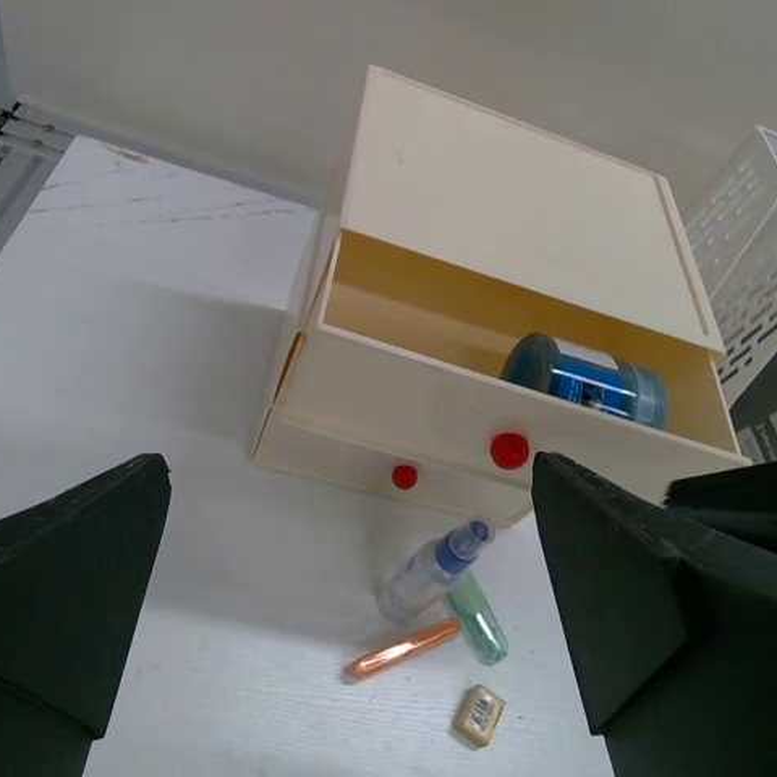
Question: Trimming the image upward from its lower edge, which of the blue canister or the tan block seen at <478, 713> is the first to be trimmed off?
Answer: the tan block

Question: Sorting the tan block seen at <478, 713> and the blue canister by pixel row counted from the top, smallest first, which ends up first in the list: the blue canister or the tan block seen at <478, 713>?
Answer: the blue canister

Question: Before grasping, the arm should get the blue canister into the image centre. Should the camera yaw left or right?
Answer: right

